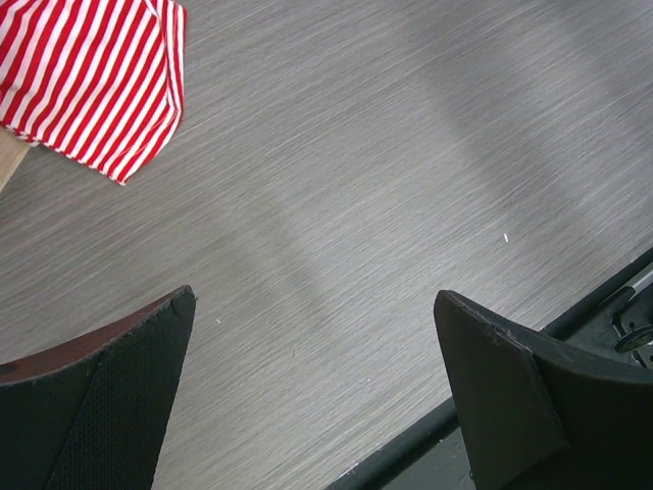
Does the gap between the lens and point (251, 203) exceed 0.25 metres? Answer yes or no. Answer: yes
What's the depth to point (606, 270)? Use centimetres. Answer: ~41.0 centimetres
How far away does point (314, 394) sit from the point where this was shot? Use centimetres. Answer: ~35.3 centimetres
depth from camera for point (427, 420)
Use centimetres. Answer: ~37.1 centimetres
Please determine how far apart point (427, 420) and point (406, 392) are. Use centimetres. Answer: ~3.4 centimetres
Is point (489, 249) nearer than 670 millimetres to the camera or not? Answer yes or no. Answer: yes
